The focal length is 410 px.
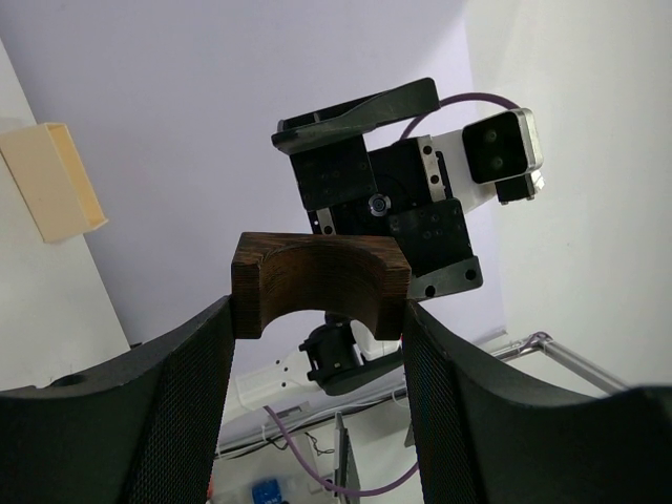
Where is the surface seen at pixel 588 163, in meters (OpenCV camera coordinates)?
(0.663, -0.239, 1.062)

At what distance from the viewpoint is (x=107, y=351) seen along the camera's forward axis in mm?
744

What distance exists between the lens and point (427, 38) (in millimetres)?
856

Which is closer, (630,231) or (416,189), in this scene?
(416,189)

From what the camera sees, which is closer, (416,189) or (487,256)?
(416,189)

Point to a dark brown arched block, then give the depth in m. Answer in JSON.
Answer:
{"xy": [319, 281], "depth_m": 0.156}

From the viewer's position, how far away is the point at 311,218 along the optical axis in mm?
283

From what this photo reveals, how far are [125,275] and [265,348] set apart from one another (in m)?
0.332

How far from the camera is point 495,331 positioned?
1.106 meters

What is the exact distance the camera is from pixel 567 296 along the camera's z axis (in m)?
1.153

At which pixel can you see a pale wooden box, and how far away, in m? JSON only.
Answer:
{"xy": [50, 179], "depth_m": 0.625}

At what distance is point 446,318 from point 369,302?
37.70 inches

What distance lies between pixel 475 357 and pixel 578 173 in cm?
116.8

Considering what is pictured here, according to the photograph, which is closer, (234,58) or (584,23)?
(234,58)

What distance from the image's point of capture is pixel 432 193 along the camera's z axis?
0.907 ft

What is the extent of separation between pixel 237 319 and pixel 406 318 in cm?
5.7

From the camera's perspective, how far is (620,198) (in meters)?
1.112

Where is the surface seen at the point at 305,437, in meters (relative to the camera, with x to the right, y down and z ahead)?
(-0.080, 0.494, 1.108)

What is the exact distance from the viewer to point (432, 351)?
95 mm
